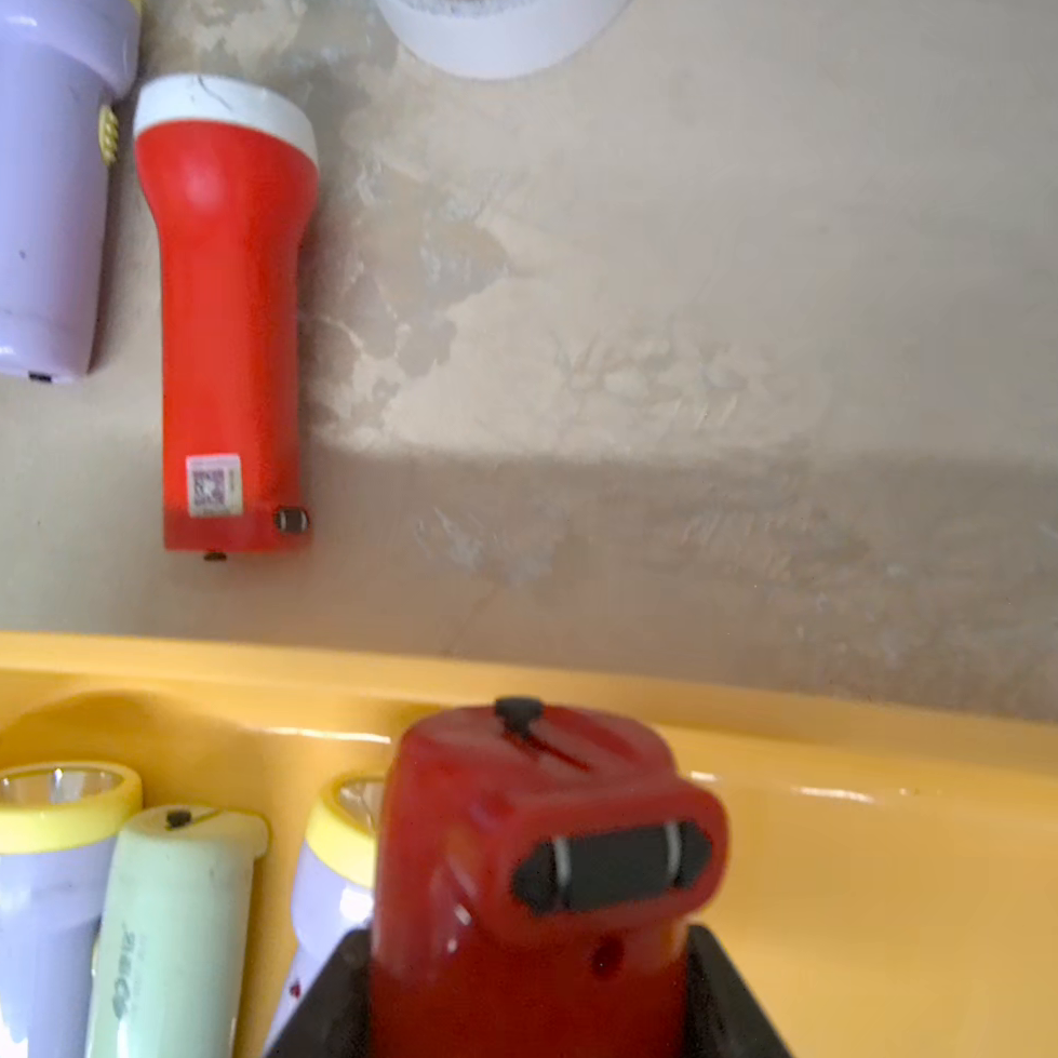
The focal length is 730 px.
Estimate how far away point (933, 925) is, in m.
0.185
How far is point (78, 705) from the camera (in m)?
0.224
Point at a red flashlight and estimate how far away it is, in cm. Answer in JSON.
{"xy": [226, 146], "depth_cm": 19.0}
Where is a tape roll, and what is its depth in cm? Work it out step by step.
Position in the image: (499, 34)
Opposite edges: (375, 1), (629, 1)
Apparent size = 629 - 375 = 254 px
Physical size ~ 7.3 cm
Distance = focal length * physical size / apparent size = 730 * 7.3 / 254 = 21.0 cm
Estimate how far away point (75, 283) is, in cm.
22.4
